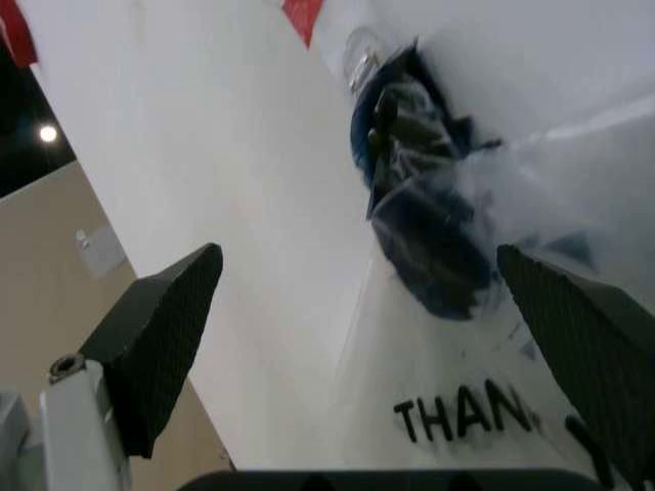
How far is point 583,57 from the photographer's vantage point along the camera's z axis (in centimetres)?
11.8

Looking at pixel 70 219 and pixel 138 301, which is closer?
pixel 138 301

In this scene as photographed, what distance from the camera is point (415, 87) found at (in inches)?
5.89

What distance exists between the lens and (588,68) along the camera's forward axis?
0.385ft

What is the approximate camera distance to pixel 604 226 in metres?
0.11

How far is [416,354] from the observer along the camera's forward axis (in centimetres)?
20.0

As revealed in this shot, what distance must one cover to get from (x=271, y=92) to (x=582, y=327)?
0.706 feet

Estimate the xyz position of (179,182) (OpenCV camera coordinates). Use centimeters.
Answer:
(-18.4, -6.1, 42.0)

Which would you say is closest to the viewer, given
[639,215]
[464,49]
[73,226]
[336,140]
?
[639,215]

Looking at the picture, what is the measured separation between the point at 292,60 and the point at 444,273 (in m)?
0.14

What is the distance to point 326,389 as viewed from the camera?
0.33 meters

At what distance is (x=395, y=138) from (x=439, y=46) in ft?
0.12

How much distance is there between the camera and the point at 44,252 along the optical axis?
1751 mm

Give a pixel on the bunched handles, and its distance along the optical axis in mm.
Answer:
[430,205], 147 mm

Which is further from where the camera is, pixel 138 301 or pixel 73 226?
pixel 73 226

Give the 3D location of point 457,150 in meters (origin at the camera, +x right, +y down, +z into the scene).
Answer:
(0.058, -0.031, 0.143)

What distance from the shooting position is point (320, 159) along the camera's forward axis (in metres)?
0.23

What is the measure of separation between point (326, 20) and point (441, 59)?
0.233 feet
